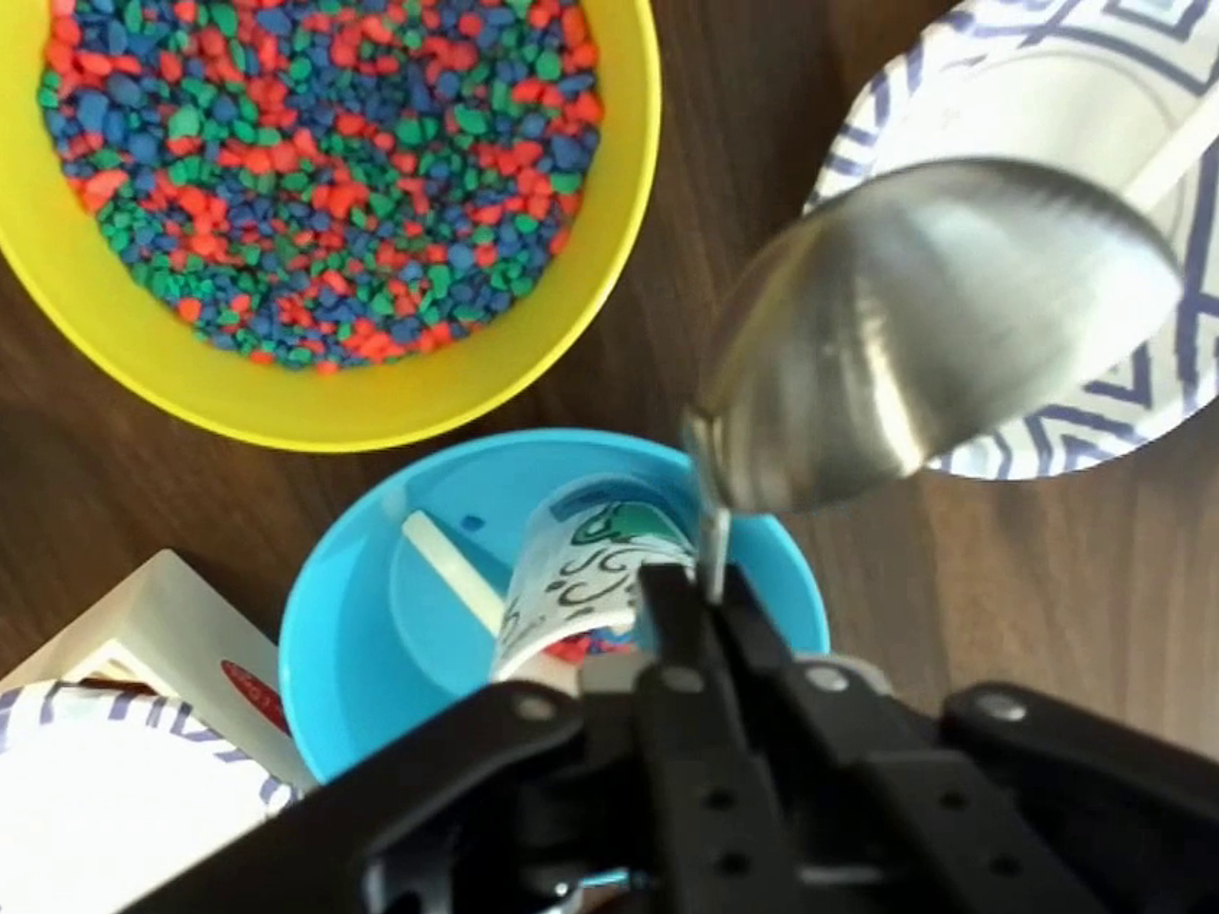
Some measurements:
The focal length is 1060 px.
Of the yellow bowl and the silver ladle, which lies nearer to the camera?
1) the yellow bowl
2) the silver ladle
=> 2
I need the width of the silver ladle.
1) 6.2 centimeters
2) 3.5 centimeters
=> 2
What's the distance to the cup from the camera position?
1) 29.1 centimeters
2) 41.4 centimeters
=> 1
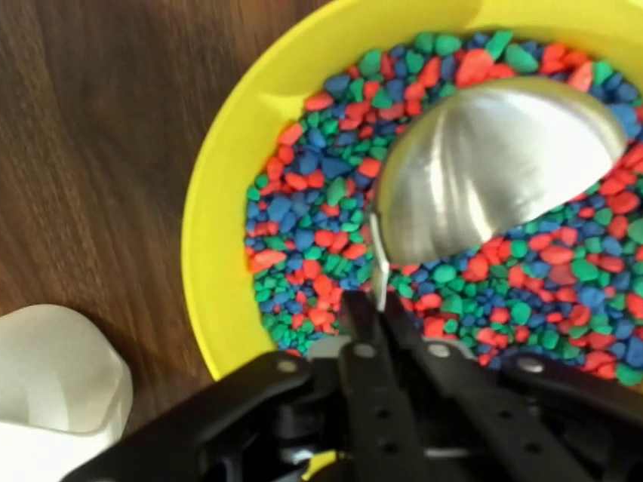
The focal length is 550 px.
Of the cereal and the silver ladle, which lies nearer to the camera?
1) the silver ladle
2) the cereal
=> 1
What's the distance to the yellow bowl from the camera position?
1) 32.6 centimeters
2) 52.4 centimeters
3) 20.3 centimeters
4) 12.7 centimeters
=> 3
